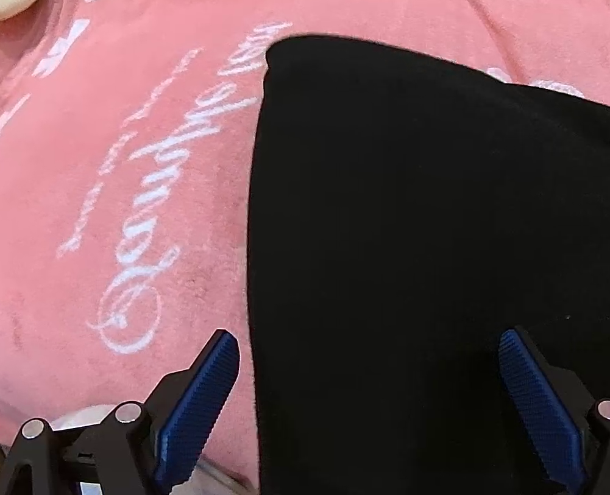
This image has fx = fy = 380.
Guess how far the surface at column 545, row 333 is from the lens. In centimetres, please. Format: JSON
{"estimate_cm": 10.9}

Guess how far the surface at column 222, row 148 is from the lens. In centimetres, please. Format: JSON
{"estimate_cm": 23.2}

Guess how far the surface at column 354, row 340 is from the lens. In centimetres, please. Format: JSON
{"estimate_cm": 12.5}

Guess how far the surface at column 446, row 413 is from the lens. In centimetres, please. Format: JSON
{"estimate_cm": 10.7}

Guess how far the surface at column 461, row 373 is from the lens. In centimetres, please. Format: JSON
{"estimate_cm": 11.0}

Guess how far the surface at column 422, row 131 is from the lens. In centimetres, please. Format: JSON
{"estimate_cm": 14.4}

